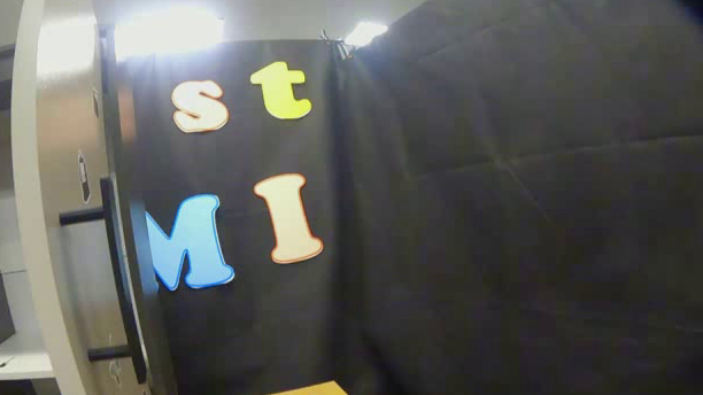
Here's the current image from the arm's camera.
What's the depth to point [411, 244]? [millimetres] Around 1013mm
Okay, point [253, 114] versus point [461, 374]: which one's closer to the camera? Point [461, 374]
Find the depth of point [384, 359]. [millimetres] Around 1035mm
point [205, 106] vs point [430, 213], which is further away Point [205, 106]
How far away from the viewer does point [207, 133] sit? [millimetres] Around 1112mm
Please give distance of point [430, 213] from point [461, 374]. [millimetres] Around 478mm
